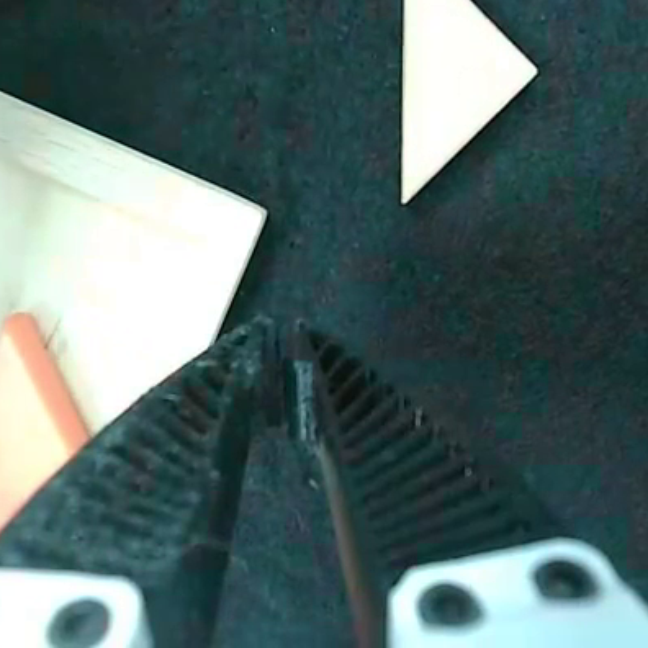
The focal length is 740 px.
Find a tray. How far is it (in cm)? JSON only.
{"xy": [61, 157], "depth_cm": 14.6}
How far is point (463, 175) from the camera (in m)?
0.147
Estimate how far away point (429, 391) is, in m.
0.152
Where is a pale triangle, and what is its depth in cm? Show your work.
Location: (454, 67)
Endpoints: (401, 69), (537, 71)
Size in the image = sqrt((537 - 401)^2 + (71 - 69)^2) = 136 px
Physical size: about 2.5 cm
Depth = focal length * physical size / size in the image = 740 * 2.5 / 136 = 13.6 cm
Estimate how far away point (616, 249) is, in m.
0.149
